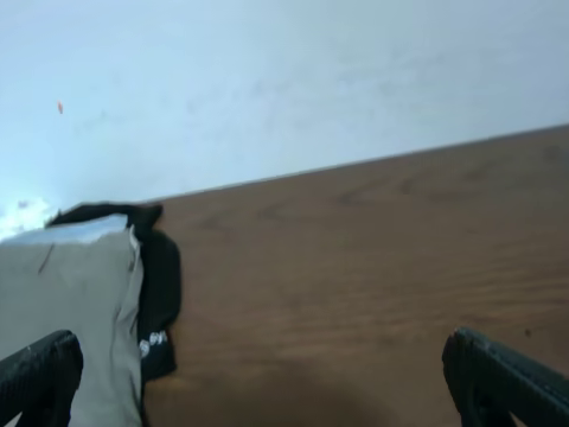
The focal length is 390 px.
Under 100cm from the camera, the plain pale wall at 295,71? yes
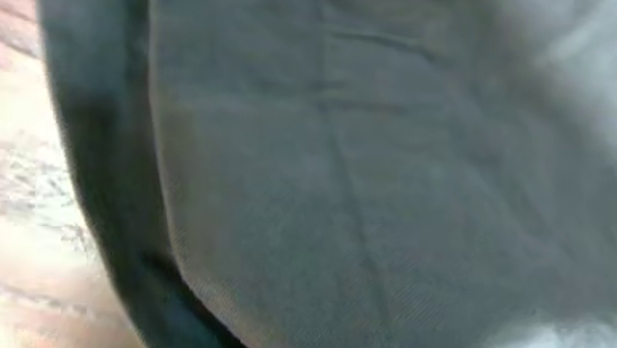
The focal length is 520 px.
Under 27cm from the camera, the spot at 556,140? yes
